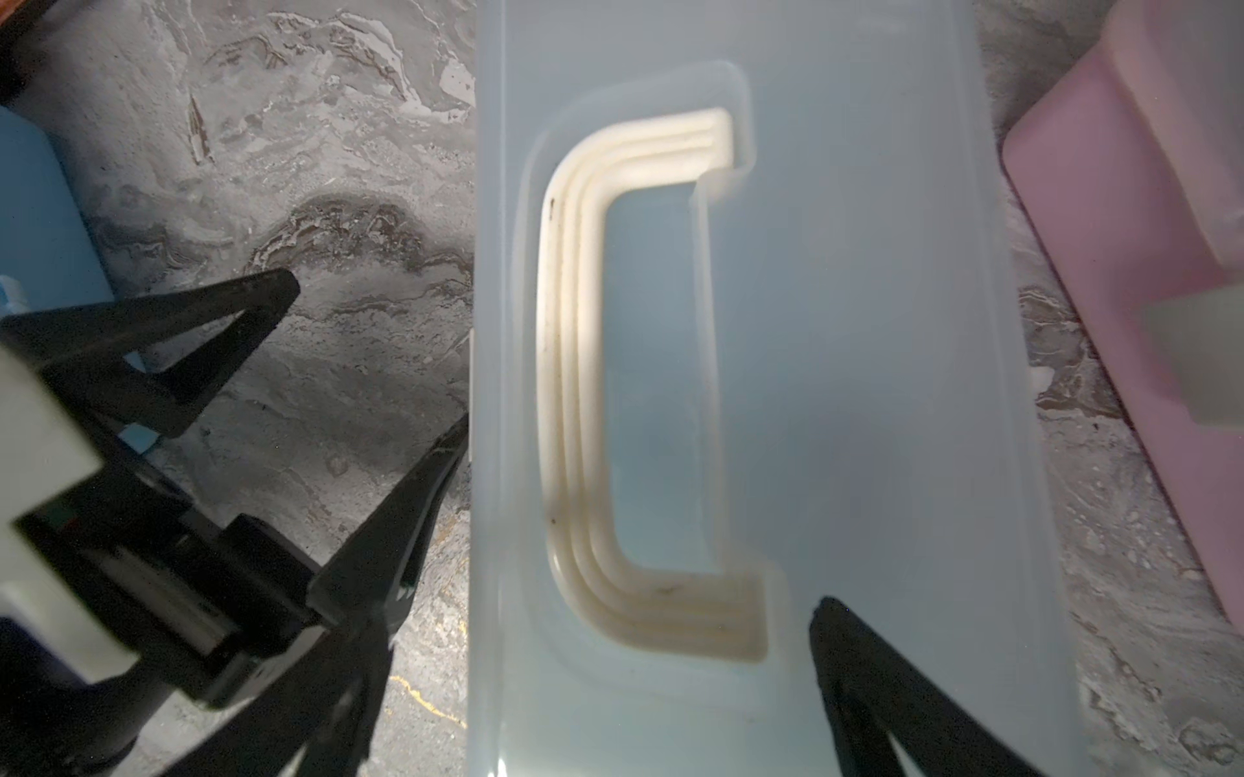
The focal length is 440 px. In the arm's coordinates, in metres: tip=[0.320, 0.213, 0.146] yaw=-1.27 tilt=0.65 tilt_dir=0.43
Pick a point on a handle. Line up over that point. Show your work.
Handle: at (641, 147)
Going straight down, the gripper lands at: (634, 535)
Gap right in the picture ≈ 0.008 m
Gap up in the picture ≈ 0.117 m
Picture right, in the arm's axes = (cos(yaw), sin(yaw)) = (cos(-1.27), sin(-1.27)) = (0.296, -0.955)
Picture up, in the arm's axes = (-sin(yaw), cos(yaw)) = (0.955, 0.296)
Move = gap right × picture right + gap up × picture up = 0.008 × (0.296, -0.955) + 0.117 × (0.955, 0.296) = (0.114, 0.027) m
New position = tip + move = (0.320, 0.213) + (0.114, 0.027) = (0.434, 0.240) m
Distance to move = √(0.114² + 0.027²) = 0.117 m
Lined up already (within 0.02 m)? 0.117 ≥ 0.02, so no
